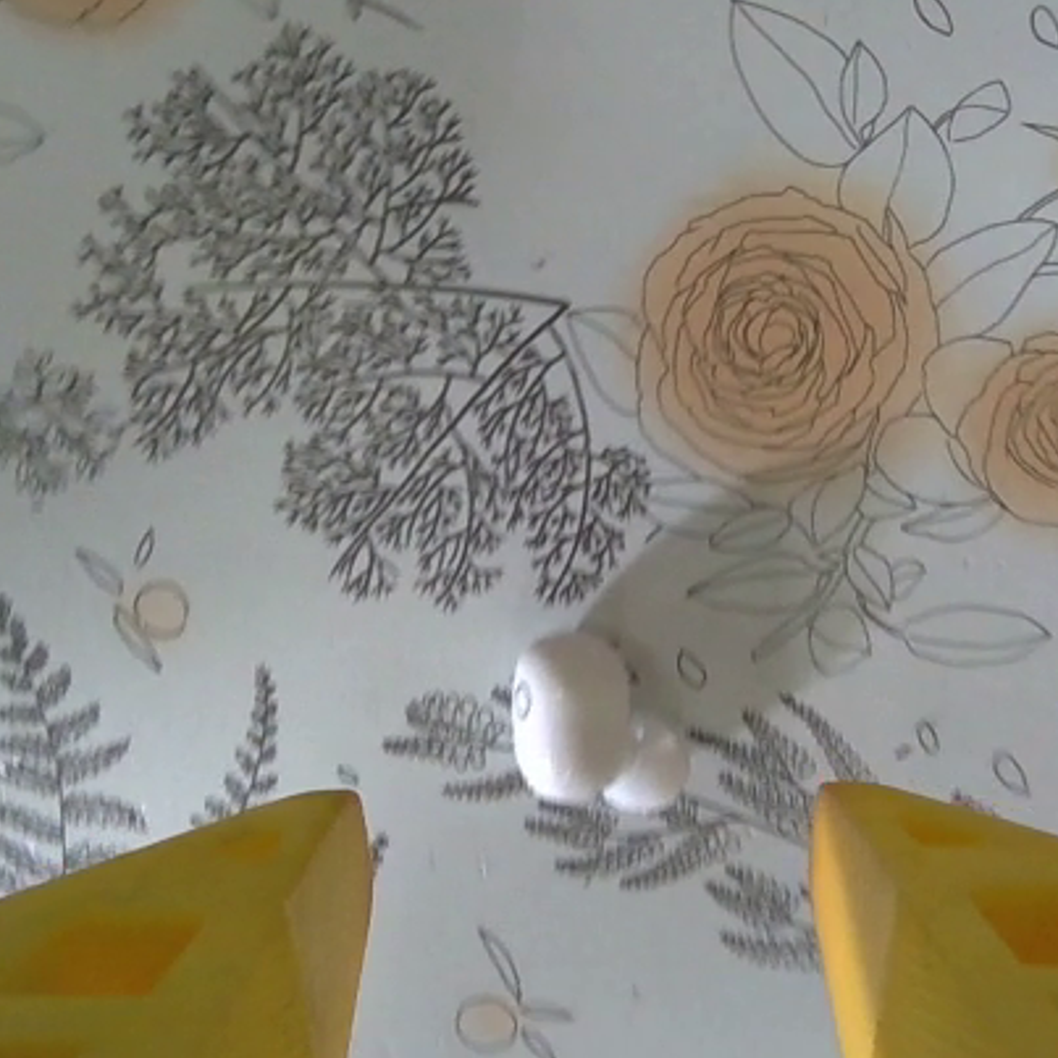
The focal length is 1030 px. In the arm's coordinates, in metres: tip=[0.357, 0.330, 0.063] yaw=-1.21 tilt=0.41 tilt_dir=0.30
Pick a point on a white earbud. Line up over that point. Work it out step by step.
White earbud: pixel (586, 744)
Spot straight below the gripper: (581, 717)
Error right in the picture ≈ 0.001 m
Error up in the picture ≈ -0.004 m
Picture right, in the arm's axes = (cos(yaw), sin(yaw)) = (cos(-1.21), sin(-1.21)) = (0.353, -0.936)
Picture up, in the arm's axes = (-sin(yaw), cos(yaw)) = (0.936, 0.353)
Move = error right × picture right + error up × picture up = 0.001 × (0.353, -0.936) + (-0.004) × (0.936, 0.353) = (-0.003, -0.002) m
Target = tip + move = (0.357, 0.330) + (-0.003, -0.002) = (0.354, 0.328) m
Length of the move = √((-0.003)² + (-0.002)²) = 0.004 m
Lined up to begin with (within 0.02 m)? 0.004 < 0.02, so yes
